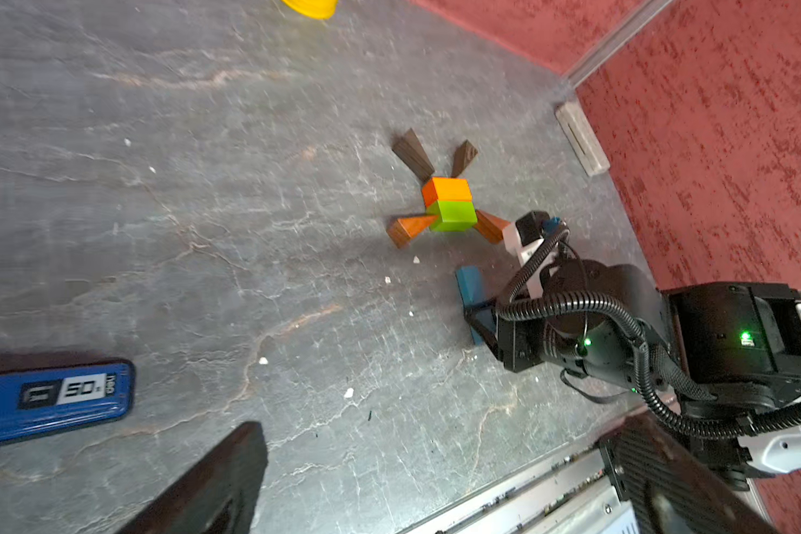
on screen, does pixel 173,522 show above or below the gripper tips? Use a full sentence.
In the image, pixel 173,522 is below the gripper tips.
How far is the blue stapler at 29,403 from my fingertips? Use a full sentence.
The straight-line distance between the gripper tips and the blue stapler at 29,403 is 0.249 meters.
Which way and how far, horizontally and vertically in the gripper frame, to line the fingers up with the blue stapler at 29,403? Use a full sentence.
The sideways and vertical offset from the gripper's axis to the blue stapler at 29,403 is 0.225 meters left and 0.079 meters down.
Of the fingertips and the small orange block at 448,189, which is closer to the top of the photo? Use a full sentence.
The small orange block at 448,189 is nearer the top of the photo than the fingertips.
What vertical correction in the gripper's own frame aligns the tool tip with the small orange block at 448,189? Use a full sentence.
The up/down move of the end effector in its own frame that lines it up with the small orange block at 448,189 is 0.083 meters down.
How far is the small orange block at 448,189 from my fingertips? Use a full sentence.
The straight-line distance between the gripper tips and the small orange block at 448,189 is 0.396 meters.
